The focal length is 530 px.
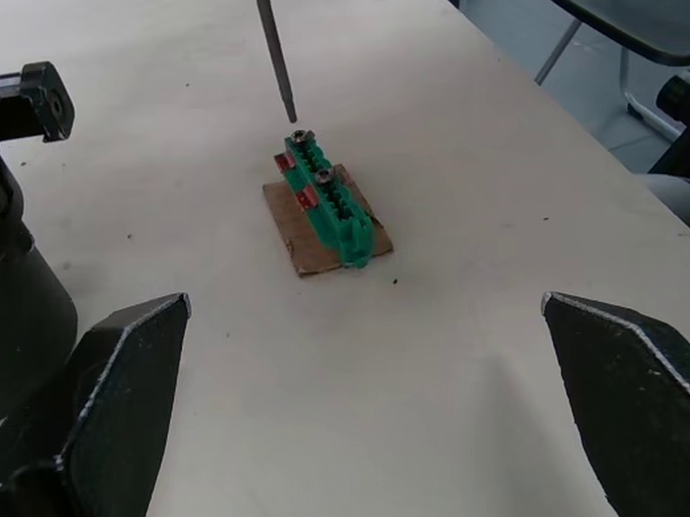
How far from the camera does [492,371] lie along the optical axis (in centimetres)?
12.0

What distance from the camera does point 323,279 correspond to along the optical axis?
14.1 cm

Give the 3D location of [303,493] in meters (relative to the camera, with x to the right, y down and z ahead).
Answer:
(-0.008, 0.047, 0.103)

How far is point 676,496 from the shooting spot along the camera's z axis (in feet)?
0.215

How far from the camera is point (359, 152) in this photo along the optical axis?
177mm

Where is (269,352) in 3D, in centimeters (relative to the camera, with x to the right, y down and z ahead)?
(-1.8, 2.3, 12.6)

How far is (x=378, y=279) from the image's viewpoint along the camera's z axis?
140mm

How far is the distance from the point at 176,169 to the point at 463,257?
0.099 m

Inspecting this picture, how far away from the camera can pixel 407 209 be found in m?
0.158

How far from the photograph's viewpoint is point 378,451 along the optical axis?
10.9 centimetres

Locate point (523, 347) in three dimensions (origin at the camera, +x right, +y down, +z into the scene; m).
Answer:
(0.042, 0.021, 0.124)

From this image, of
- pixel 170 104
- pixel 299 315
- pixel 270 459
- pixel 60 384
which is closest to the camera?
pixel 60 384

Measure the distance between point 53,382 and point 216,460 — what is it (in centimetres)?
5.3

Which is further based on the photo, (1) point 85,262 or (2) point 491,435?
(1) point 85,262

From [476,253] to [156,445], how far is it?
9.7cm

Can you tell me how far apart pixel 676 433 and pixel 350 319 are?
0.078 meters

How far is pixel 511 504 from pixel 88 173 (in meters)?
0.161

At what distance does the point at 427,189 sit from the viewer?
6.42 inches

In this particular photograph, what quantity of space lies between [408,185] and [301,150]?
3.5 cm

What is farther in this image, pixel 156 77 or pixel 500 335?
pixel 156 77

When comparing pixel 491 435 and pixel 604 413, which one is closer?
pixel 604 413

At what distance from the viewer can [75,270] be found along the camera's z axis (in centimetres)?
14.7

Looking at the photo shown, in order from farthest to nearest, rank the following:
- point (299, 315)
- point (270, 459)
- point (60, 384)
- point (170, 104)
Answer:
1. point (170, 104)
2. point (299, 315)
3. point (270, 459)
4. point (60, 384)
